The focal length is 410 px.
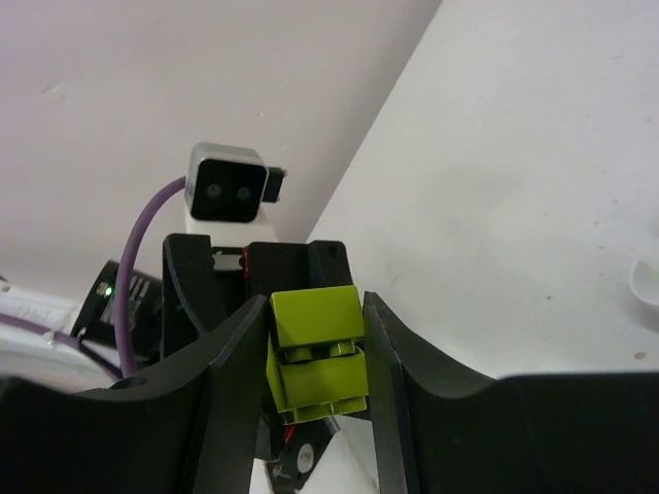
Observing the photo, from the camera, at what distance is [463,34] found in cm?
56.3

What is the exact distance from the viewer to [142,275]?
287 mm

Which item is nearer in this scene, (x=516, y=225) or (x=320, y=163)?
(x=516, y=225)

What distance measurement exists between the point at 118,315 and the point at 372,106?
623 mm

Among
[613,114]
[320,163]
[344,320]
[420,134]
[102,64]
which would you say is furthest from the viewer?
[320,163]

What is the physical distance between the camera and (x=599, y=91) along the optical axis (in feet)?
1.090

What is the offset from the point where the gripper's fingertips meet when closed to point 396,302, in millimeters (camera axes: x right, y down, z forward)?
(75, 37, 287)

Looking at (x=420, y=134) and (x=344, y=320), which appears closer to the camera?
(x=344, y=320)

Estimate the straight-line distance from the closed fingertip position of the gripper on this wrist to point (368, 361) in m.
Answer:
0.036

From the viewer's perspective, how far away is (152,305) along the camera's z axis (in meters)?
0.275

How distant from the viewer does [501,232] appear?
1.167ft

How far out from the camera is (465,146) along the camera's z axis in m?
0.451

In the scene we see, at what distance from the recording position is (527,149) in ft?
1.220

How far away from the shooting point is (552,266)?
30.2cm

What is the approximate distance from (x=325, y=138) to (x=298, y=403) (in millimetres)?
661

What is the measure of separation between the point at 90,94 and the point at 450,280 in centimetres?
57.9

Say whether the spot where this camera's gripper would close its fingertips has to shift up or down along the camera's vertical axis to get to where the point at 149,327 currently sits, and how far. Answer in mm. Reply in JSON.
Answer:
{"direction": "down", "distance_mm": 33}

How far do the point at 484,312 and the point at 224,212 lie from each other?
22.3 cm

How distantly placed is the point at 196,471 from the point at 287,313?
7.4 cm

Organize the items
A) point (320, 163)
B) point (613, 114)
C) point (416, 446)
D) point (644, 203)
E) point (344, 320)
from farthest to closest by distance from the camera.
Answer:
point (320, 163), point (613, 114), point (644, 203), point (344, 320), point (416, 446)

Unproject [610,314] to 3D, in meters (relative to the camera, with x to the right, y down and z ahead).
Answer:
(0.176, 0.041, 0.255)

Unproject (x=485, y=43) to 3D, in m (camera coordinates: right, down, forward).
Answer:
(0.194, -0.259, 0.506)

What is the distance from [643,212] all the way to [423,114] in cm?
34.6

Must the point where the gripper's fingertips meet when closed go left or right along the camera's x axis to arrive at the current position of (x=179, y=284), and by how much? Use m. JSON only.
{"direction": "left", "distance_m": 0.066}

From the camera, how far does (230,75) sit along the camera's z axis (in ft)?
2.163

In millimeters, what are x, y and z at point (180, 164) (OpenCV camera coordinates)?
(-251, -143, 674)

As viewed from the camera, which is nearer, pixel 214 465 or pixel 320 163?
pixel 214 465
